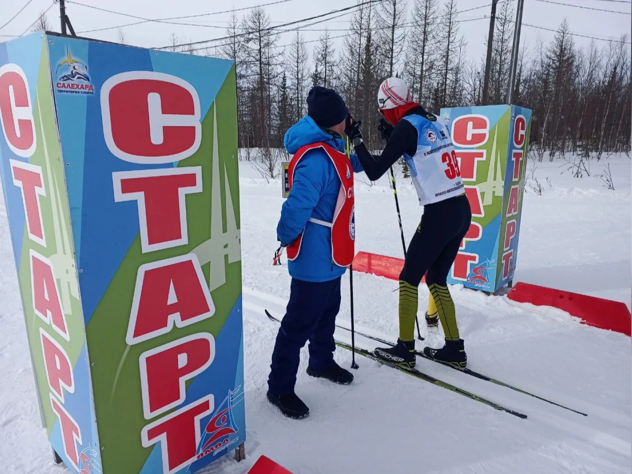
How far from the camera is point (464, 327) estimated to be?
12.4 ft

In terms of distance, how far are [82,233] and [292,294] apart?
126 centimetres

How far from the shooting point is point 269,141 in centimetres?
2102

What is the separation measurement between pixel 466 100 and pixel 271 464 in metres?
28.1

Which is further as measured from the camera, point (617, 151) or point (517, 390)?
point (617, 151)

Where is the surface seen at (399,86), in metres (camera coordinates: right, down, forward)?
(0.60, -1.08, 2.93)

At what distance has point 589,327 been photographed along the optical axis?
3.75m

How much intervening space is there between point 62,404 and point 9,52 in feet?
4.89

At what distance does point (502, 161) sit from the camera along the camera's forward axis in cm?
433

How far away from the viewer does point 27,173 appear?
162 centimetres

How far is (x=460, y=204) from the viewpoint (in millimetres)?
2967

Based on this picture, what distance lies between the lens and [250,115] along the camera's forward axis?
1071 inches

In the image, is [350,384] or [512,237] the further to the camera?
[512,237]

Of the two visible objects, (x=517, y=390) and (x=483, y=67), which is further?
(x=483, y=67)

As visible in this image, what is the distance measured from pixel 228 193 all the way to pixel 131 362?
838 mm

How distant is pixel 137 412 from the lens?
173 cm

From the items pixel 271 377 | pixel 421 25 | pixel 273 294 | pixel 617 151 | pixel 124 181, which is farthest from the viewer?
pixel 421 25

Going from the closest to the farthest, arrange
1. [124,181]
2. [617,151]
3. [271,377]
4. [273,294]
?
1. [124,181]
2. [271,377]
3. [273,294]
4. [617,151]

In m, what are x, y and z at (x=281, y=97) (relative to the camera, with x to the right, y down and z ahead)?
(-2.39, -9.66, 28.33)

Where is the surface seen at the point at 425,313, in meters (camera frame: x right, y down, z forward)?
(1.08, 0.76, 4.04)

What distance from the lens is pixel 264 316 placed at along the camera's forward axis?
12.9 ft

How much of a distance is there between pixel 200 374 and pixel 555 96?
84.8 ft

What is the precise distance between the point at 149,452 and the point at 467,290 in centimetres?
369
